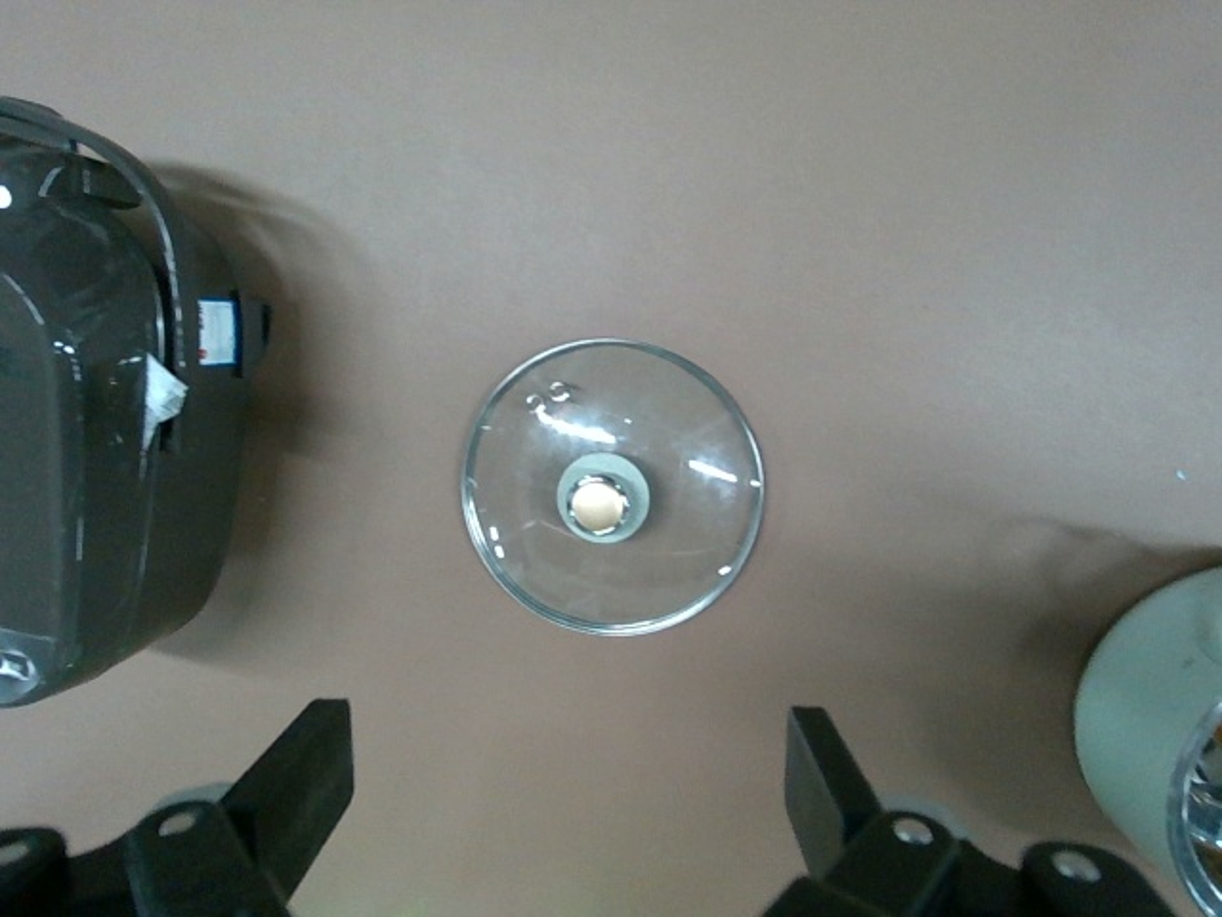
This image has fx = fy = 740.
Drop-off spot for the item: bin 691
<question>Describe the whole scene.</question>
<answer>A clear round glass lid with a central knob rests on a plain beige-brown surface. A dark, glossy appliance with a curved handle is partly visible on the left, and a pale green rounded object is cut off at the lower right. Two black gripper fingers reach in from the bottom of the view.</answer>
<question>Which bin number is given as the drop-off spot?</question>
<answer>Bin 691</answer>
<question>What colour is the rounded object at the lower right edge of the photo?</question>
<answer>It is a pale mint green.</answer>
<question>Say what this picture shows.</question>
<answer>A round clear glass lid lies on a plain brownish surface between a dark glossy appliance and a pale green object, with black gripper fingers in front.</answer>
<question>How wide does the lid @ (x=611, y=490) measure, in cm?</question>
<answer>It measures about 24.1 centimeters.</answer>
